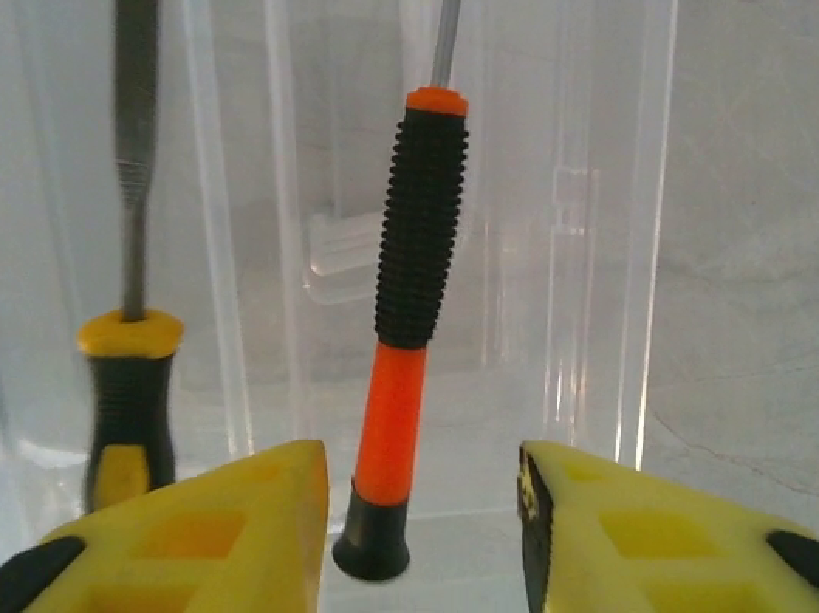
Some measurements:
(1) Tool tip moves 4cm along its heading. Still short of the orange-and-black screwdriver at [417, 257] afterwards? (yes/no)
Solution: no
(2) up/down in my cam frame to face the orange-and-black screwdriver at [417, 257]
Solution: up
